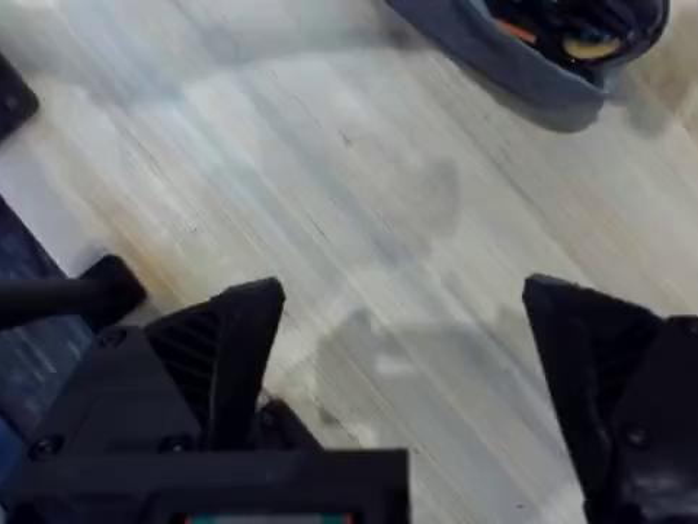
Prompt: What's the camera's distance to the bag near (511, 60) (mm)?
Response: 373 millimeters

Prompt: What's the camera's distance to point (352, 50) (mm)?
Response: 425 millimeters

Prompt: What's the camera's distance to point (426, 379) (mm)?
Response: 413 millimeters

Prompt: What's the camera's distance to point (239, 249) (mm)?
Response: 430 millimeters

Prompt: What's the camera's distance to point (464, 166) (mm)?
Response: 413 millimeters

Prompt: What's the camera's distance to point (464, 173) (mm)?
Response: 413 millimeters

